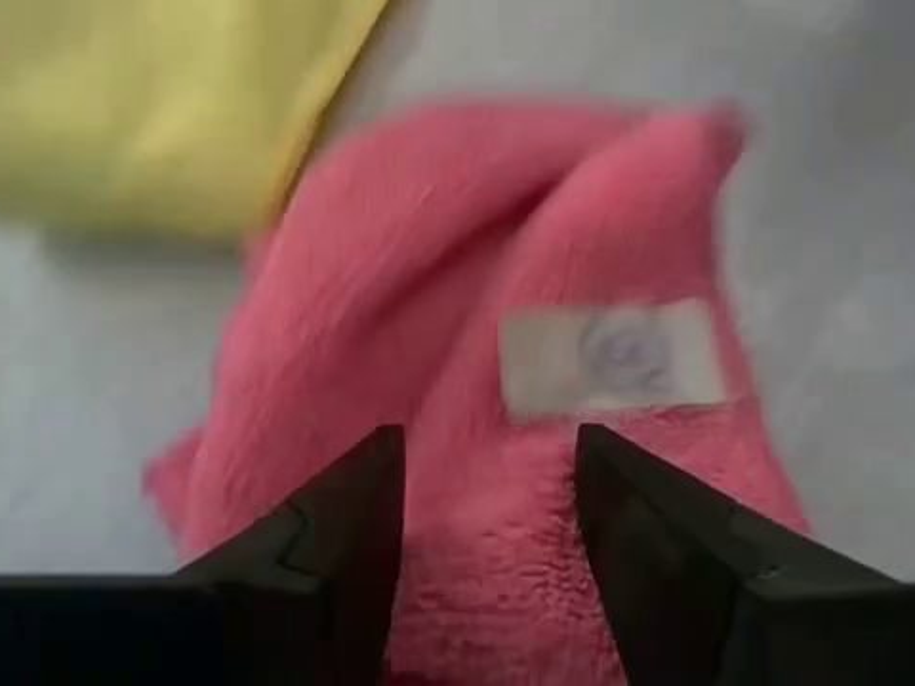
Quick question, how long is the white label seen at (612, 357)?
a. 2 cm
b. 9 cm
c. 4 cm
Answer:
c.
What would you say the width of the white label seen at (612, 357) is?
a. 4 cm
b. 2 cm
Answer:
b.
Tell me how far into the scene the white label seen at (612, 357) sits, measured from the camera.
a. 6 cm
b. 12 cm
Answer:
b.
